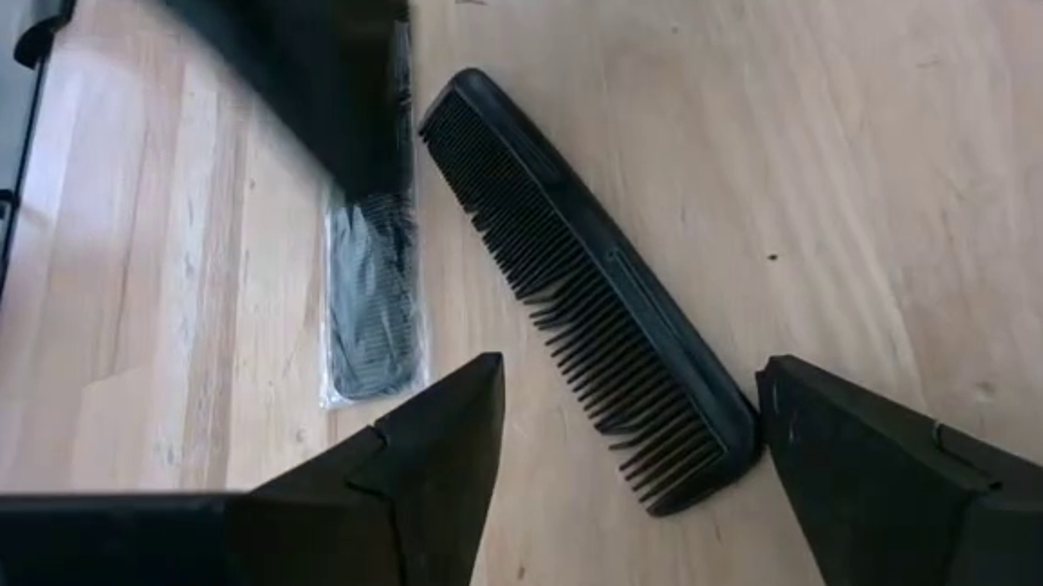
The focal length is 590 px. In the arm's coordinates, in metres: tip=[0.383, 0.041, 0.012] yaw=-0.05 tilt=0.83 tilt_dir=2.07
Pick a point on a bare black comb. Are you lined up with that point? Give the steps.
Bare black comb: at (589, 291)
Where the gripper would land if lowered straight down: (650, 381)
Gap right in the image: about -0.012 m
Gap up in the image: about 0.019 m
Image right, in the arm's axes = (cos(yaw), sin(yaw)) = (cos(-0.05), sin(-0.05)) = (0.999, -0.050)
Image up, in the arm's axes = (-sin(yaw), cos(yaw)) = (0.050, 0.999)
Move = gap right * image right + gap up * image up = -0.012 * (0.999, -0.050) + 0.019 * (0.050, 0.999) = (-0.011, 0.020) m
New position = tip + move = (0.383, 0.041) + (-0.011, 0.020) = (0.372, 0.061) m
Distance to move = sqrt((-0.011)^2 + 0.020^2) = 0.023 m
Lined up (within 0.02 m)? 0.023 >= 0.02, so no
